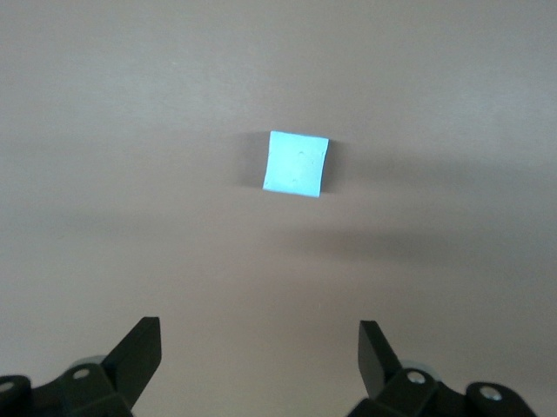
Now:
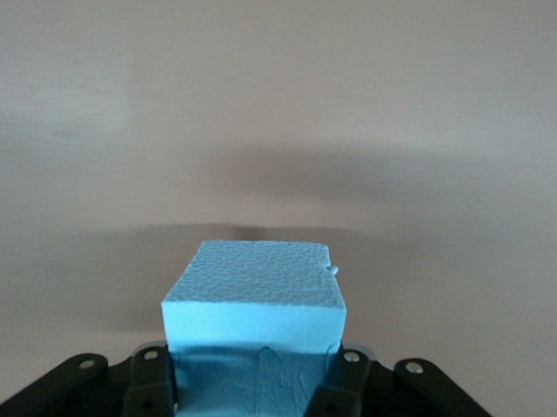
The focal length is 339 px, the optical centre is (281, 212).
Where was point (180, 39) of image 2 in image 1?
[401, 23]
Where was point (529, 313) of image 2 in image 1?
out of view
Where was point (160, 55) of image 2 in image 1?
[390, 32]
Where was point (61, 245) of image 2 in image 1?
[333, 133]
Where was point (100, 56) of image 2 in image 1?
[361, 35]
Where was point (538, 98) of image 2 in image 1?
out of view
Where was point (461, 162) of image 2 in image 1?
out of view
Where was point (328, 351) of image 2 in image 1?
moved
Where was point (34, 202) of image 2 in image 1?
[323, 111]
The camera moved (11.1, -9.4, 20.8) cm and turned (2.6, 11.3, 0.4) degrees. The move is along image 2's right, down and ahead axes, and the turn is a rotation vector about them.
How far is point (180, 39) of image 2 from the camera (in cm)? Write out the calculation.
Same point in image 1: (401, 23)
Lens distortion: small
Corrected for the turn = (401, 23) rotated by (-2.6, -11.3, -0.4) degrees = (327, 50)
Shift in x = 327 - 180 = 147 px
Pixels from centre = 327 - 281 = 46 px
Depth = (focal length * move right - pixels from centre * move ahead) / shift = (339 * 11.1 - 46 * 20.8) / 147 = (3762.9 - 956.8) / 147 = 2806.1 / 147 = 19.1 cm
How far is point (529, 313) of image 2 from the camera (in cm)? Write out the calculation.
Same point in image 1: out of view, so can't triangulate
Depth by eye ≈ 25.8 cm
